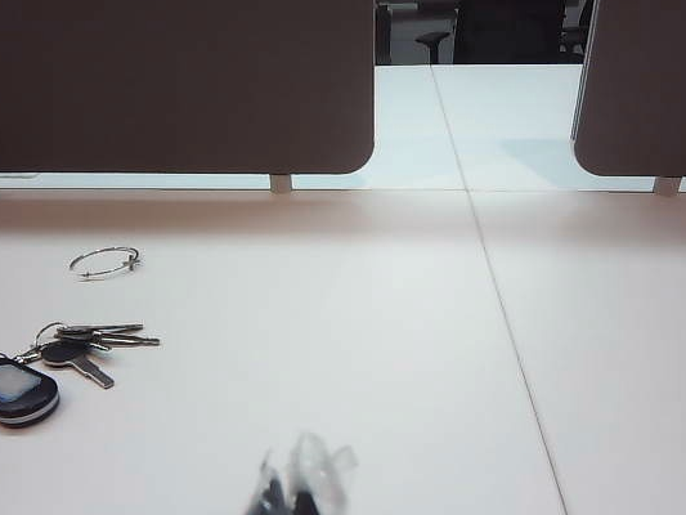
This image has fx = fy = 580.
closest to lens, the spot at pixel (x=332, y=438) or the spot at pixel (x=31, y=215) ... The spot at pixel (x=332, y=438).
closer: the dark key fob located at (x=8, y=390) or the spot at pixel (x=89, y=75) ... The dark key fob located at (x=8, y=390).
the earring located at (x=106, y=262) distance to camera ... 500 millimeters.
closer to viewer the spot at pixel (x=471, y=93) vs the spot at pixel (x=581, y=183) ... The spot at pixel (x=581, y=183).
